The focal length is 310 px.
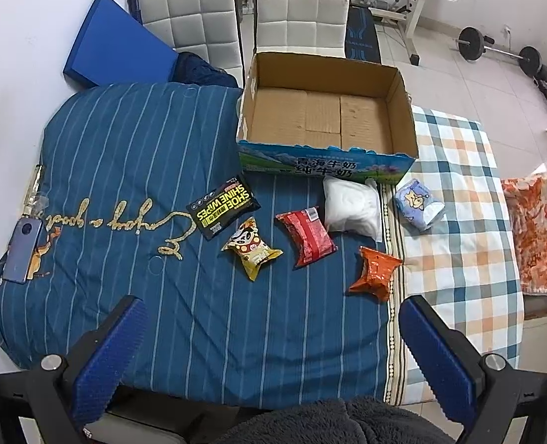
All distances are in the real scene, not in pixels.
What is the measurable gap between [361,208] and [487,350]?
0.411 metres

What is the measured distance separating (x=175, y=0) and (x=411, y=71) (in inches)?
62.67

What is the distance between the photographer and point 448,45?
189.9 centimetres

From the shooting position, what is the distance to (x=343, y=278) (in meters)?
0.540

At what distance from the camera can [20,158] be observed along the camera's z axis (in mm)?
527

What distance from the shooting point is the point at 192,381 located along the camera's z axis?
0.466m

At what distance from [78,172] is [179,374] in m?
0.478

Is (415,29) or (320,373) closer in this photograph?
(320,373)

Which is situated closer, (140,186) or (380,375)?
(380,375)

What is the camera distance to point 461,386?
6.6cm

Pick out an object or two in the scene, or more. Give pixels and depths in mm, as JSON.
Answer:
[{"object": "white bag", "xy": [351, 207], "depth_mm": 535}, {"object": "blue mat", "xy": [112, 48], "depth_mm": 719}, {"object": "blue striped quilt", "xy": [112, 167], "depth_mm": 597}, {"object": "blue-white pack", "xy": [420, 204], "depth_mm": 554}, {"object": "yellow snack bag", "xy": [251, 249], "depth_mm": 518}, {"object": "phone", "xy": [23, 249], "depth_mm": 506}]

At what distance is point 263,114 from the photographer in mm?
663

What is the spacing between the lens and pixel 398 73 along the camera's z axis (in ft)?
1.932

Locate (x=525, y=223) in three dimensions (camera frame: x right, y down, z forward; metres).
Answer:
(0.763, 0.018, 0.688)

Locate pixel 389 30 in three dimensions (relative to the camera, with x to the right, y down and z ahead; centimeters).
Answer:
(92.0, -149.3, 191.7)

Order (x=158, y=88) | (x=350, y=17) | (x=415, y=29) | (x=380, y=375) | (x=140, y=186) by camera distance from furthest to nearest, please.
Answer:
(x=415, y=29), (x=350, y=17), (x=158, y=88), (x=140, y=186), (x=380, y=375)

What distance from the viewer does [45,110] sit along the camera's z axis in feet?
1.914

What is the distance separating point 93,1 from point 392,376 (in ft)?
4.016
